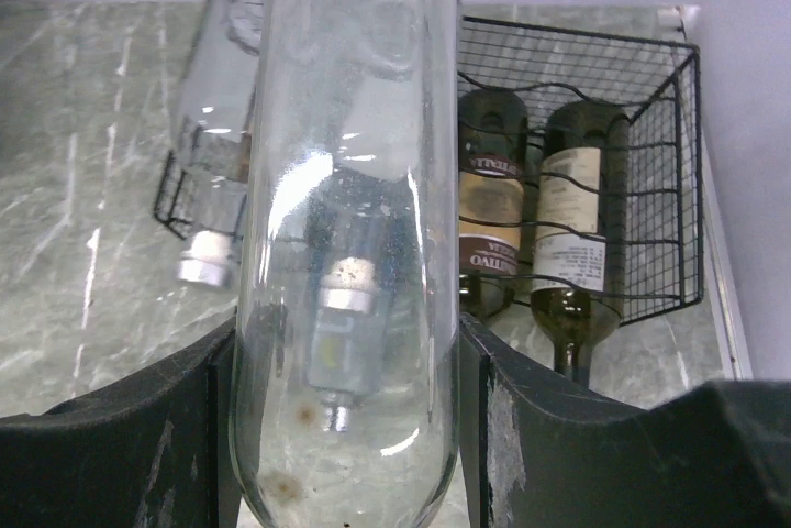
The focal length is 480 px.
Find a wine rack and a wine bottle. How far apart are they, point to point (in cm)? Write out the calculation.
Wine rack: at (557, 65), depth ≈ 52.1 cm
Wine bottle: at (576, 316), depth ≈ 38.4 cm
Offset in the image plane ≈ 26.2 cm
Depth offset = 52.1 - 38.4 = 13.7 cm
Total distance = √(offset in the image plane² + depth offset²) = √(26.2² + 13.7²) = 29.6 cm
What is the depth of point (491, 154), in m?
0.40
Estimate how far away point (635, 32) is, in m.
0.54
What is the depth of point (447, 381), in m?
0.11
